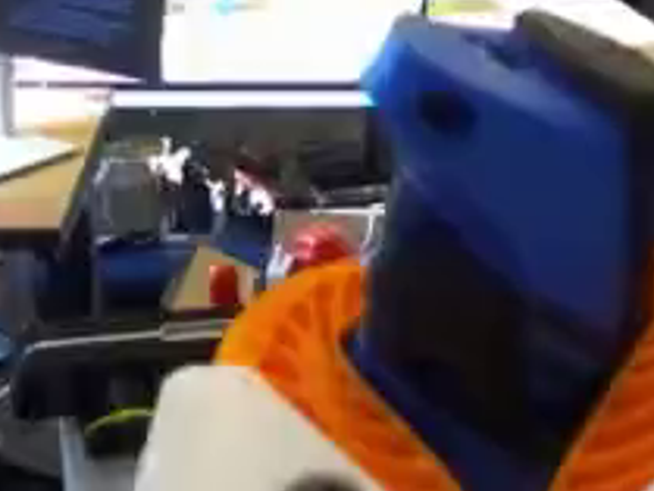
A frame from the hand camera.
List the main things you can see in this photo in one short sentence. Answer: There are orange gripper fingers, a white gripper part, a blue and black object, some red items, a bright screen-like area and a brown tabletop.
The point at 270,70 or the point at 420,57, farther from camera? Answer: point at 270,70
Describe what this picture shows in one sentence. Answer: A blurry close-up shows a blue and black object between a gripper's orange fingers, with a cluttered work area behind it.
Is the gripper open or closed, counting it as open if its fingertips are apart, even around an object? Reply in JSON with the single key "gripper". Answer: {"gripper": "open"}
Estimate the camera's range to the point at 464,354. Give it in cm. Round it. Just the number. Answer: 16
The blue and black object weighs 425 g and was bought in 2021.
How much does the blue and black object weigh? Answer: It weighs 425 g.
